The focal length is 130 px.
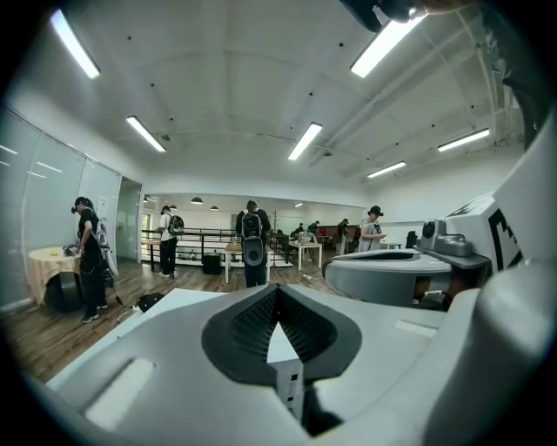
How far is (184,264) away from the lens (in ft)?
10.832

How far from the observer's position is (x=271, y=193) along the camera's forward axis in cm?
387.2

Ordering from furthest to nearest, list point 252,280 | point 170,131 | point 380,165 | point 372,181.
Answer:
point 372,181, point 380,165, point 170,131, point 252,280

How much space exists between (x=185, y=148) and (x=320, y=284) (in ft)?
17.170

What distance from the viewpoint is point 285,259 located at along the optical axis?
416.1 cm

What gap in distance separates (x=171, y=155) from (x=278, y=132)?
3306mm

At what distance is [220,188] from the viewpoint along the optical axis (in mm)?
3511

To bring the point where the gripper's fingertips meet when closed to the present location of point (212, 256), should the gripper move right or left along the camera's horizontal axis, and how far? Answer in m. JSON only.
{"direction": "left", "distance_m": 1.587}

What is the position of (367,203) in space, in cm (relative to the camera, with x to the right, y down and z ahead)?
(375.4, -69.4, 484.7)

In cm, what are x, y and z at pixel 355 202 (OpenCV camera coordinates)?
(302.7, -68.2, 466.6)

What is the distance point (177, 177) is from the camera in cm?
317.8

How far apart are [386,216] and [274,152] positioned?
4673 mm

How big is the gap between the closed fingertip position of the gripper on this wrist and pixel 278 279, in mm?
3111

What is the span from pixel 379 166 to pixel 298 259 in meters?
4.335

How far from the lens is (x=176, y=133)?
254.5cm

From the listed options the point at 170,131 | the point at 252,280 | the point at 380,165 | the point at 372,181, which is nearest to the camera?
the point at 252,280

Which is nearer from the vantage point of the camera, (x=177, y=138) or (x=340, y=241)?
(x=177, y=138)

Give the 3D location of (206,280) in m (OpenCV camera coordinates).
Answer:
(-1.530, 1.313, 2.475)

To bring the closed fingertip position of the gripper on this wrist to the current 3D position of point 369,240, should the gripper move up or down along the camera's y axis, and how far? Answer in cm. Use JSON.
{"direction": "down", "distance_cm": 31.1}

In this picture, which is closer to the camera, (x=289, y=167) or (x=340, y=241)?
(x=289, y=167)

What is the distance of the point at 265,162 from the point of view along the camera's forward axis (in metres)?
3.890

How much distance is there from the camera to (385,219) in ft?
13.680

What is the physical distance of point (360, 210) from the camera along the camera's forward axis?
5673 millimetres

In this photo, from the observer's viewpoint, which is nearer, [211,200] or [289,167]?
[289,167]

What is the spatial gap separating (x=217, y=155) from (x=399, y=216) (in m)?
6.375

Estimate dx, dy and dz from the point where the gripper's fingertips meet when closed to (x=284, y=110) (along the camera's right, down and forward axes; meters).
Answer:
(0.124, -2.354, 2.166)

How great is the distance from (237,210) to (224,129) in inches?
132.69
